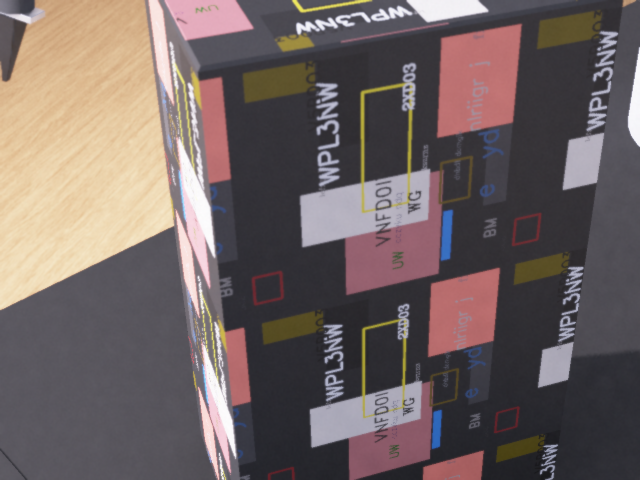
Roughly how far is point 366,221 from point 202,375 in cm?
9.0

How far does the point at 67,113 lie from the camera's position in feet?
10.284

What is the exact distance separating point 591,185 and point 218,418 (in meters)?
0.115

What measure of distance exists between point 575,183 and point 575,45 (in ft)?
0.120

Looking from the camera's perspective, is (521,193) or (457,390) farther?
(457,390)

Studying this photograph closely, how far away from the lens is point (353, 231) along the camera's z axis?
9.62 inches

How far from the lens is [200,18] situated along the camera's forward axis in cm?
22.7

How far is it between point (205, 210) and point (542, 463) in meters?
0.137

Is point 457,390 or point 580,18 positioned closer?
point 580,18

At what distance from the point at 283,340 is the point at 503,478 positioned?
9.4 centimetres

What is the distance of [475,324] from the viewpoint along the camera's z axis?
0.898 feet

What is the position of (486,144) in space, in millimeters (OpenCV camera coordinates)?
(37, -21, 242)

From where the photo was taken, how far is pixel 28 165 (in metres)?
2.918

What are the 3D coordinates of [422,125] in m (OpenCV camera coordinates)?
(0.022, -0.024, 0.234)

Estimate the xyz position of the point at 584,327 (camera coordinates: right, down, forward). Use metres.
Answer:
(0.093, 0.031, 0.386)

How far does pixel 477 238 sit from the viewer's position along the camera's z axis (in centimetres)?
25.7

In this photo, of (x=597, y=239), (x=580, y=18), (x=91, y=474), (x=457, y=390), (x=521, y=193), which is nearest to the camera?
(x=580, y=18)

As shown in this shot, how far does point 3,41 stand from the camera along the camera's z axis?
1.006 metres

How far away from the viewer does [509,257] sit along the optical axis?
264mm

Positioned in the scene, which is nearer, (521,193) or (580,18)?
(580,18)

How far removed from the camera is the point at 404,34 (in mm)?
220

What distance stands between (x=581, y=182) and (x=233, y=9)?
0.298 ft

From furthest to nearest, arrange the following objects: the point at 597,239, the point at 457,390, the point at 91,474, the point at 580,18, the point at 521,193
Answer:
the point at 597,239, the point at 91,474, the point at 457,390, the point at 521,193, the point at 580,18
